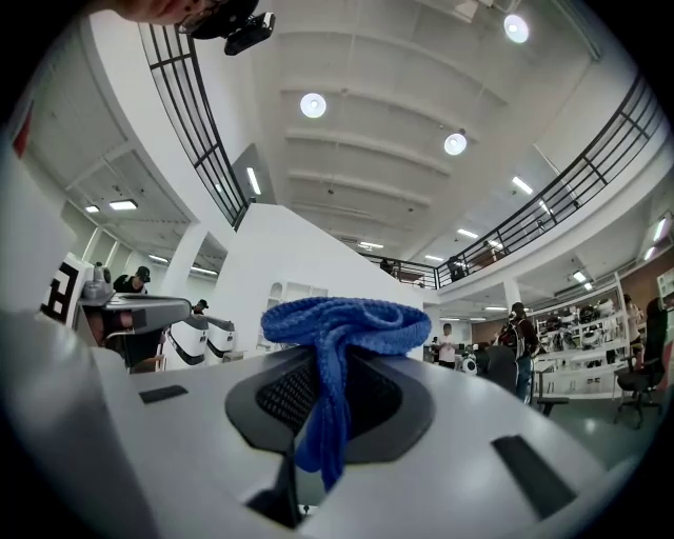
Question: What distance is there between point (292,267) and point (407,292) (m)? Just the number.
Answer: 2.20

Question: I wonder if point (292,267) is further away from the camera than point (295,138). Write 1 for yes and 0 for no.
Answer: 0

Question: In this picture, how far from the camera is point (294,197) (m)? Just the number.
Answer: 5.98

